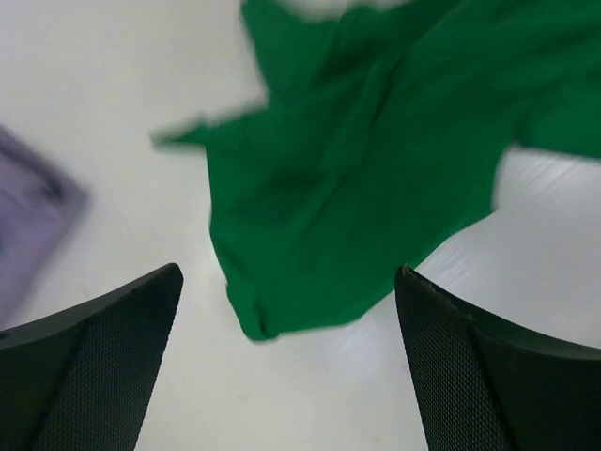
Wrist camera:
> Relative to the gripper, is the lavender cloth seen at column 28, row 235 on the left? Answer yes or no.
Yes.
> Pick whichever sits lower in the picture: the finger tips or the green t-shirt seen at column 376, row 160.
The finger tips are lower in the picture.
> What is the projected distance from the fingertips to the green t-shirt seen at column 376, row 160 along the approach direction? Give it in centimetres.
13.1 cm.
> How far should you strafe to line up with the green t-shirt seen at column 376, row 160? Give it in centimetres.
6.1 cm right to line up with the green t-shirt seen at column 376, row 160.
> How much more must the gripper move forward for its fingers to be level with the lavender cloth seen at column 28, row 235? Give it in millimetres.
95 mm from the fingertips.
